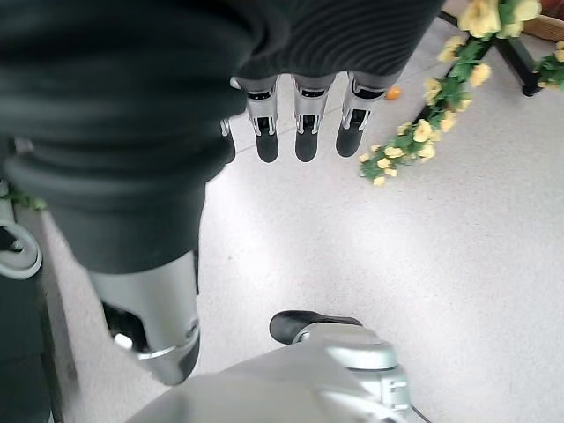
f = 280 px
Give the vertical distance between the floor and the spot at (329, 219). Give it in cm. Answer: 0.0 cm.
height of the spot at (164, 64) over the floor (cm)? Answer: 59.4 cm.
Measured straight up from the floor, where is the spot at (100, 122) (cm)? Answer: 59.3 cm.
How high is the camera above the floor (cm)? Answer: 62.9 cm.
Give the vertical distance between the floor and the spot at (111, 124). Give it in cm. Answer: 59.2 cm.
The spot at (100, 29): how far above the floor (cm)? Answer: 60.0 cm.
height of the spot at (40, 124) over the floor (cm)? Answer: 59.4 cm.
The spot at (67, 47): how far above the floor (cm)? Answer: 60.0 cm.
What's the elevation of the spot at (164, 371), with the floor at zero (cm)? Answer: 54.2 cm.
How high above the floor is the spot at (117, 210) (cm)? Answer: 58.1 cm.
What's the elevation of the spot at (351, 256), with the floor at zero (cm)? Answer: 0.0 cm.
